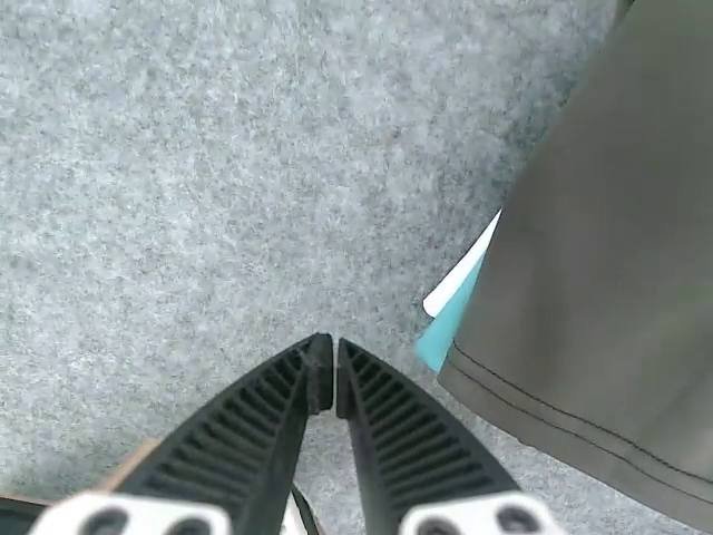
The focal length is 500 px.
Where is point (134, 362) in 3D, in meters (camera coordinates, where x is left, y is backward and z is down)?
(0.116, -0.251, 0.047)

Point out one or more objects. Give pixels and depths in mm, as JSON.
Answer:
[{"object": "dark grey folded shirt", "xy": [607, 256], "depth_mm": 179}]

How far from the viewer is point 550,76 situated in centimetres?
22.4

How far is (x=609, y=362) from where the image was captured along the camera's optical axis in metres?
0.19

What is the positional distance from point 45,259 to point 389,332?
167mm

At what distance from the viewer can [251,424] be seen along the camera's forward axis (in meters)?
0.10

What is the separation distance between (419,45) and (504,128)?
5.3 centimetres

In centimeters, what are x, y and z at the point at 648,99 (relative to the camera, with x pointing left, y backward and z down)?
(-9.4, -16.8, -5.6)

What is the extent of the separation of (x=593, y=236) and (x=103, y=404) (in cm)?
24.2

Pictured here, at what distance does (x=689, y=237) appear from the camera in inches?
6.91

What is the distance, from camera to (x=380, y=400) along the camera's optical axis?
0.356 ft

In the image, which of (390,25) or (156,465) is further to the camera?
(390,25)

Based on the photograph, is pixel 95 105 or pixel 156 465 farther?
pixel 95 105

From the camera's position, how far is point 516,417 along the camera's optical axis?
7.79 inches

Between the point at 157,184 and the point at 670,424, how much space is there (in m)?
0.23

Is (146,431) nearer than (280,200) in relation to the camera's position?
No

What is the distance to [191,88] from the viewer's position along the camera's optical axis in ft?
0.72

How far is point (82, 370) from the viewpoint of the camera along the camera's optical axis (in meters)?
0.25
